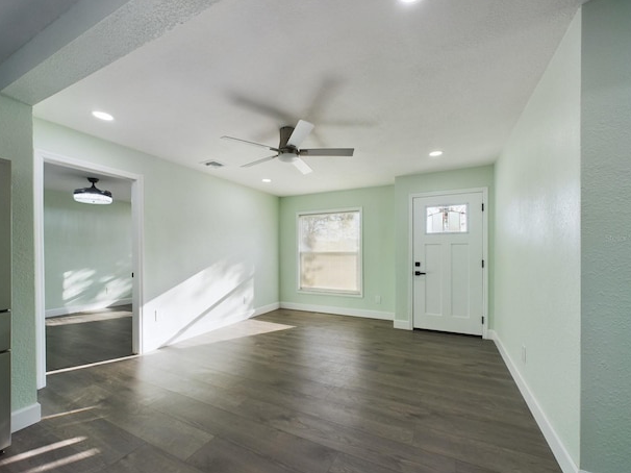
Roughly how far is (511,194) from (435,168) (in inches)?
53.2

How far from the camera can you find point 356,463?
153 centimetres

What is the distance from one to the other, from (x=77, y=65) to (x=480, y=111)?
2921 millimetres

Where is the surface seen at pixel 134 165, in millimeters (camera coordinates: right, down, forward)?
(-2199, -867, 3141)

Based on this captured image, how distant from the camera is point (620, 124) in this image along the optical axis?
4.18 ft

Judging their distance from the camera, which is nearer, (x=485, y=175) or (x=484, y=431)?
(x=484, y=431)

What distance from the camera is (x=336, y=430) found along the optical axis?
5.92 ft

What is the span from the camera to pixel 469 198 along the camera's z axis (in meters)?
3.93

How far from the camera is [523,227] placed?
2320 millimetres

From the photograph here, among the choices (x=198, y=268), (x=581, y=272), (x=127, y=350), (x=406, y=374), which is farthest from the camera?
(x=198, y=268)

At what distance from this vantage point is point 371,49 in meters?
1.57

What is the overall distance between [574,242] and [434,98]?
4.56 ft

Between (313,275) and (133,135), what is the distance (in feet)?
12.7

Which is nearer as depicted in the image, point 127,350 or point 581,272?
point 581,272

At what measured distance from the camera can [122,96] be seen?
2.03 m

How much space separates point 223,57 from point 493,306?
4.28m

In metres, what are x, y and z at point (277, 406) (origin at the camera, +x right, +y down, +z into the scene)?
(-0.31, 1.36, 2.08)

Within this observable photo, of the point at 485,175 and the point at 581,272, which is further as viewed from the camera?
the point at 485,175

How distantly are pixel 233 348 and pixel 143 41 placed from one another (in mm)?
3202

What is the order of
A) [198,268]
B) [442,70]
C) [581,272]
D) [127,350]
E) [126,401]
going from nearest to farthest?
[581,272], [442,70], [126,401], [127,350], [198,268]

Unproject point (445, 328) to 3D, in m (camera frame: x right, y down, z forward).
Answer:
(1.97, 1.40, 4.01)

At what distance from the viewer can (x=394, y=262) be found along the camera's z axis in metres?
4.79

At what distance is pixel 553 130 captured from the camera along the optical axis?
1668 mm
